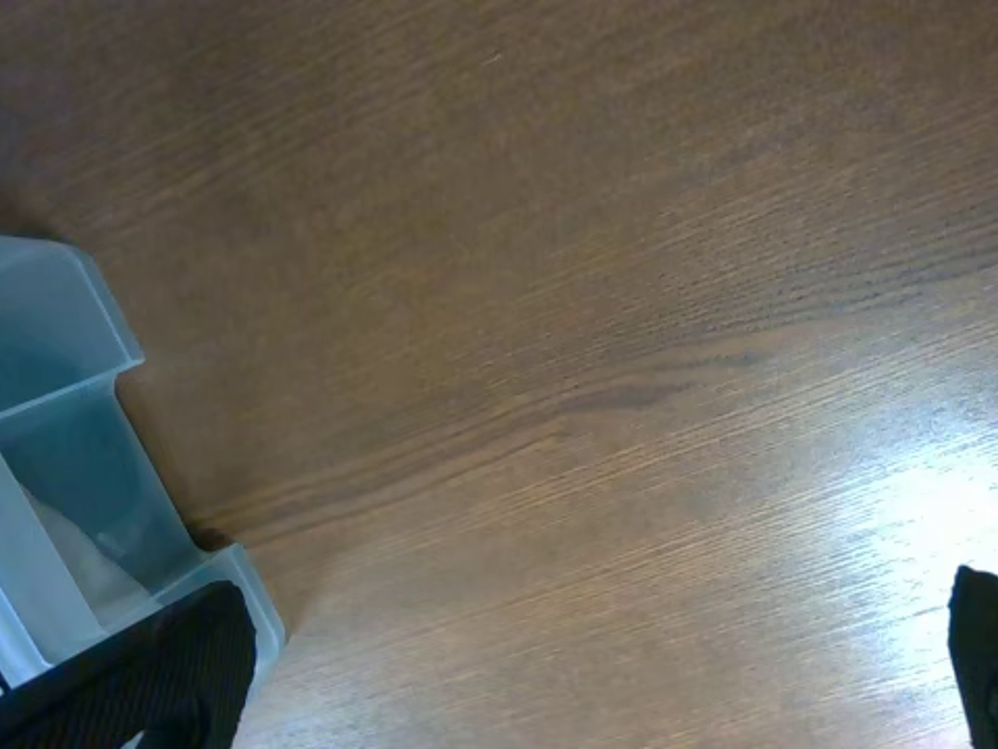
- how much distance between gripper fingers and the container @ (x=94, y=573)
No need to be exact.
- 27 cm.
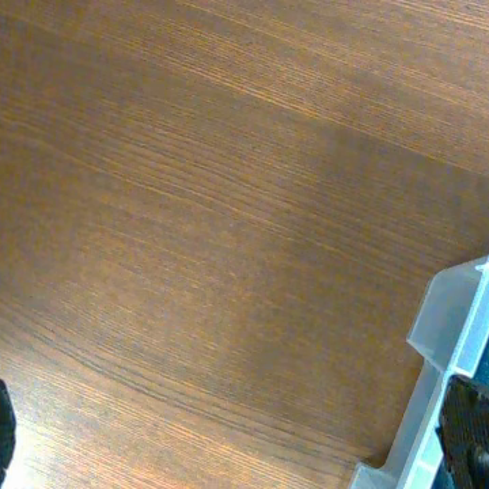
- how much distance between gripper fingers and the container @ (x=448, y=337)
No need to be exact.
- 19 cm.
